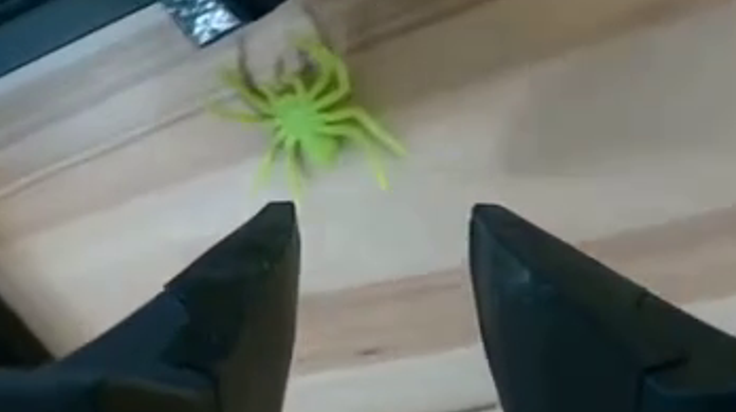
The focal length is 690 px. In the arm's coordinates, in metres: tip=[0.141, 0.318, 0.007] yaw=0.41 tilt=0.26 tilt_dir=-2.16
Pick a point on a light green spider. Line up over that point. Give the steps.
Light green spider: at (309, 113)
Where the gripper would land: (406, 183)
Gap right in the image ~ -0.017 m
Gap up in the image ~ 0.014 m
Image right, in the arm's axes = (cos(yaw), sin(yaw)) = (cos(0.41), sin(0.41)) = (0.917, 0.399)
Image up, in the arm's axes = (-sin(yaw), cos(yaw)) = (-0.399, 0.917)
Move = gap right * image right + gap up * image up = -0.017 * (0.917, 0.399) + 0.014 * (-0.399, 0.917) = (-0.021, 0.006) m
Target = tip + move = (0.141, 0.318) + (-0.021, 0.006) = (0.120, 0.324) m
Distance to move = sqrt((-0.021)**2 + 0.006**2) = 0.022 m
Lined up before the move (within 0.02 m)? 0.022 >= 0.02, so no
